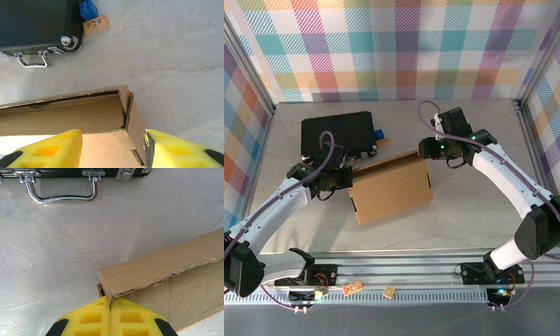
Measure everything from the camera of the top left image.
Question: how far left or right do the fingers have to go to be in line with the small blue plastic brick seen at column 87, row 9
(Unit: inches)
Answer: 2.1in left

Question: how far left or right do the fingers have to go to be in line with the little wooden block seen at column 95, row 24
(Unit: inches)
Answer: 1.5in left

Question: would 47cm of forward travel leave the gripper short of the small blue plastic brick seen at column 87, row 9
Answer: no

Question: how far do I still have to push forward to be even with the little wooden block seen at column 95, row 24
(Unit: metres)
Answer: 0.290m

